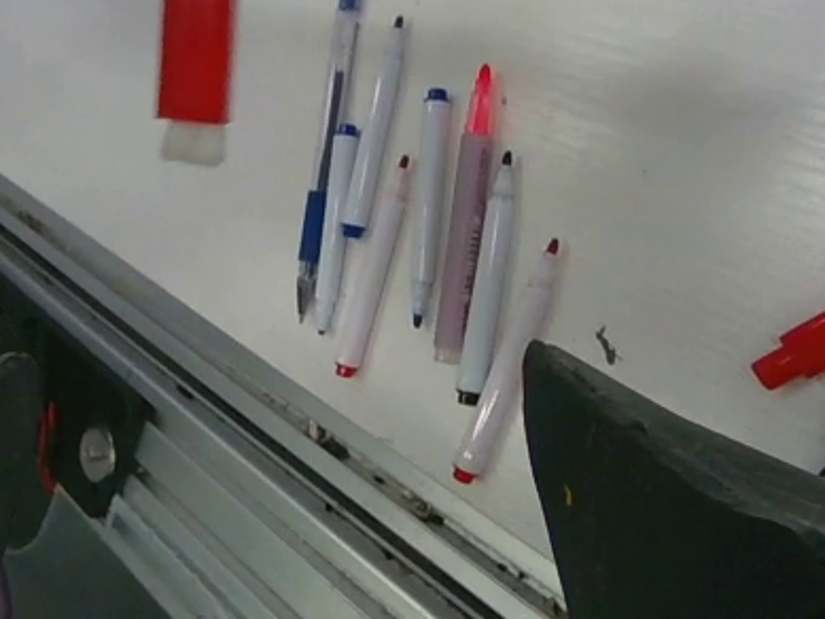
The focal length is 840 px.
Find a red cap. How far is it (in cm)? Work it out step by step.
Location: (198, 5)
Opposite edges: (164, 20), (234, 24)
Size in the image = sqrt((234 - 164)^2 + (24 - 20)^2) = 70 px
Actual size: about 1.2 cm
Distance = focal length * actual size / size in the image = 840 * 1.2 / 70 = 14.4 cm
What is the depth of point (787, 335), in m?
0.218
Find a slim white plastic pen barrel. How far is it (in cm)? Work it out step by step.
Location: (480, 444)
Opposite edges: (466, 482), (559, 246)
Size in the image = sqrt((559 - 466)^2 + (482 - 246)^2) = 254 px
Actual size: about 8.6 cm
Distance = focal length * actual size / size in the image = 840 * 8.6 / 254 = 28.4 cm
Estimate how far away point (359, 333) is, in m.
0.323
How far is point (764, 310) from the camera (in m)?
0.231
